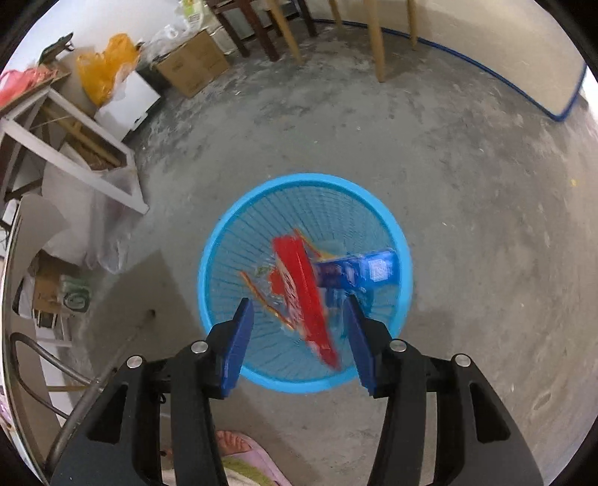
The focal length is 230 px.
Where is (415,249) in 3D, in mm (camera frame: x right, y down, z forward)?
(233, 4, 411)

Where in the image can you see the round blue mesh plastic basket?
[231,209]

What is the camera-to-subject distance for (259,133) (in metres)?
0.642

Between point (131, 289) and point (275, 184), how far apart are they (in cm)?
70.1

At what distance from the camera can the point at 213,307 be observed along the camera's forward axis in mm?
275

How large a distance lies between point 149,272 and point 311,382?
65.9cm

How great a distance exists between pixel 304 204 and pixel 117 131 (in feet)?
4.525

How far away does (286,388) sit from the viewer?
0.676ft

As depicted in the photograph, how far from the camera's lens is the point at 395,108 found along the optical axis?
1.700 feet

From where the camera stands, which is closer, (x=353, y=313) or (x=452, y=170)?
(x=353, y=313)

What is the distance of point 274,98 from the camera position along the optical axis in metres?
0.678

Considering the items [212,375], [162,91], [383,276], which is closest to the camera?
[212,375]

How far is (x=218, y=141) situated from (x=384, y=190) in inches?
22.33

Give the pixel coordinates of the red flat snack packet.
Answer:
[304, 299]

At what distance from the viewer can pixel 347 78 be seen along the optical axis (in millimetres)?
609

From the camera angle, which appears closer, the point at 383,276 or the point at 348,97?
the point at 383,276

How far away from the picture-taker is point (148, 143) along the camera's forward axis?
0.914m

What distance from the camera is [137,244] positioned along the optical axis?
2.295 feet

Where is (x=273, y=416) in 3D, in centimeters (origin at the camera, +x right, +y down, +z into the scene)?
(-5.0, 36.5, 39.7)
